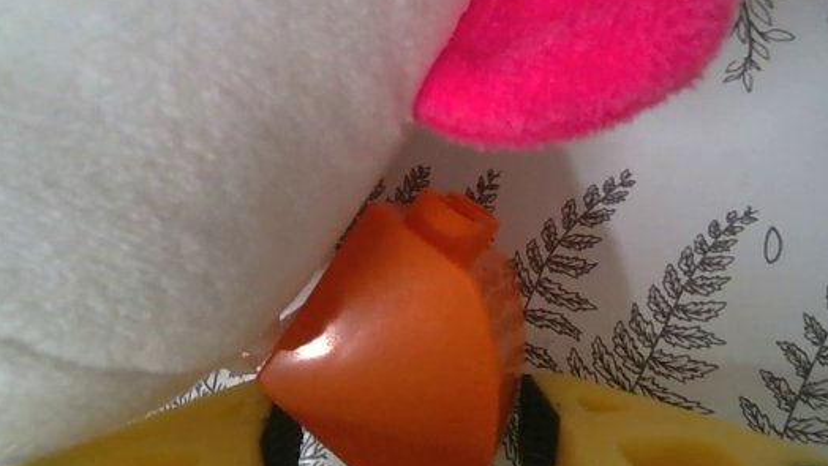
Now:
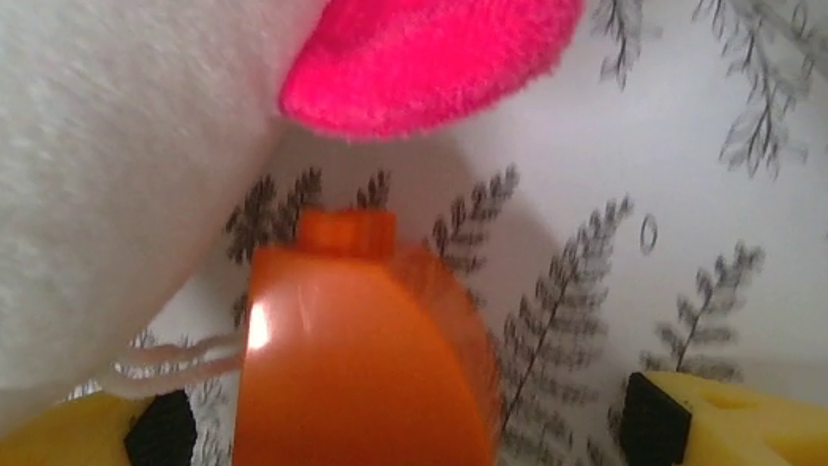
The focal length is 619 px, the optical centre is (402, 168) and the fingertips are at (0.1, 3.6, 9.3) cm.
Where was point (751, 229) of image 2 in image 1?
out of view
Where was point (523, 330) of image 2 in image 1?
[633, 338]
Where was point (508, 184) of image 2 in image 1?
[622, 187]
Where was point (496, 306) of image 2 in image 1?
[605, 311]
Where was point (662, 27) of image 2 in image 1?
[795, 28]
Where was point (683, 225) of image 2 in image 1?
[812, 238]
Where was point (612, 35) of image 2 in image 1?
[739, 37]
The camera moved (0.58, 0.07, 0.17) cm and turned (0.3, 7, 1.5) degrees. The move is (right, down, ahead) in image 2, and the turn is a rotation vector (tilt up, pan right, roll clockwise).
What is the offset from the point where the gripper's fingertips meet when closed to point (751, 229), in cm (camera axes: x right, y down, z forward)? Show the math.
Match in image 1: out of view, so can't triangulate
Depth by eye ~ 9.2 cm
Right of the camera = (x - centre x) * depth / focal length = (751 - 402) * 9.2 / 619 = 5.2 cm
Down from the camera = (y - centre y) * depth / focal length = (229 - 168) * 9.2 / 619 = 0.9 cm
From the fingertips = (right, down, depth) - fingertips = (5.2, 0.9, 9.2) - (0.1, 3.6, 9.3) = (5.1, -2.7, -0.1) cm
Is that point where the fingertips would close? no
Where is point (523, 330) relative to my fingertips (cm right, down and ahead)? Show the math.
Match in image 1: (633, 338)
Lens distortion: small
Corrected for the turn = (633, 338) rotated by (-0.3, -7, -1.5) degrees = (555, 330)
Shift in x = 555 - 523 = 32 px
Pixels from centre = 555 - 402 = 153 px
Depth = (focal length * move right - pixels from centre * move ahead) / shift = (619 * 0.58 - 153 * 0.17) / 32 = (359.02 - 26.01) / 32 = 333.01 / 32 = 10.4 cm
Right of the camera = (x - centre x) * depth / focal length = (523 - 402) * 10.4 / 619 = 2.0 cm
Down from the camera = (y - centre y) * depth / focal length = (330 - 168) * 10.4 / 619 = 2.7 cm
From the fingertips = (right, down, depth) - fingertips = (2.0, 2.7, 10.4) - (0.1, 3.6, 9.3) = (1.9, -0.9, 1.1) cm
Is that point where the fingertips would close? maybe
